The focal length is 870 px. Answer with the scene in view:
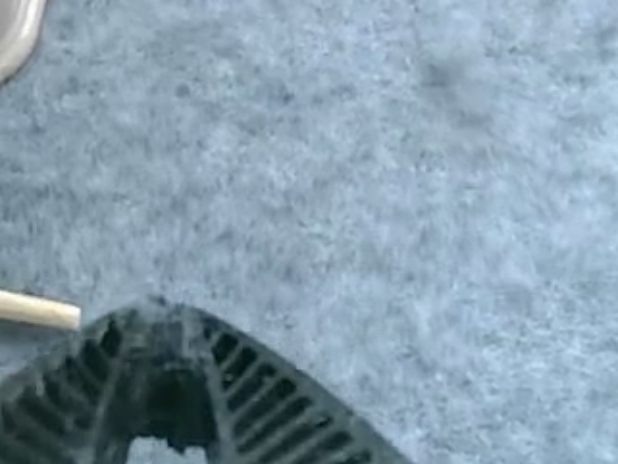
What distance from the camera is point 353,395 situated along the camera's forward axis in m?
0.177

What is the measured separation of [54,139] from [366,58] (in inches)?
3.01

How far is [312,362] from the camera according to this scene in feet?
0.585

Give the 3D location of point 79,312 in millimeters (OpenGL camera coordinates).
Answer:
(-47, -17, -175)

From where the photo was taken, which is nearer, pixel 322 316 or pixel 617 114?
pixel 322 316

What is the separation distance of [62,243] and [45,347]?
2.2cm

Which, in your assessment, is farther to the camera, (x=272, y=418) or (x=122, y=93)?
(x=122, y=93)

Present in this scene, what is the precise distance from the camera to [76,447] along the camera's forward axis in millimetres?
96

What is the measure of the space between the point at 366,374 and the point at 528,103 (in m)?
0.078

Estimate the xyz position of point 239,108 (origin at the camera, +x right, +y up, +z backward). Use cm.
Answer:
(-1.6, 2.8, -19.9)

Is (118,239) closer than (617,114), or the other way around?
(118,239)

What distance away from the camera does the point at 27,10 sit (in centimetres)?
19.4

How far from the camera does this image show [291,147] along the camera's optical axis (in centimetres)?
19.6

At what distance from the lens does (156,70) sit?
20.0cm

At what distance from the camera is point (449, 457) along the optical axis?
0.175 meters

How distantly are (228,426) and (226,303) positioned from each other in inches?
3.08

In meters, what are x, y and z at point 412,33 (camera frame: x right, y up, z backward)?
(0.026, 0.049, -0.213)

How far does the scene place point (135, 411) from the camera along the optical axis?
11.4cm

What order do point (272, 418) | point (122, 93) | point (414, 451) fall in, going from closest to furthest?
point (272, 418)
point (414, 451)
point (122, 93)

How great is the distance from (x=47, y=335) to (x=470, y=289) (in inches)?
3.47

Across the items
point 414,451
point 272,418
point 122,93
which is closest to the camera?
point 272,418

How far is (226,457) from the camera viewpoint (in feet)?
0.322

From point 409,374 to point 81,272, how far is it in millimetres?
70
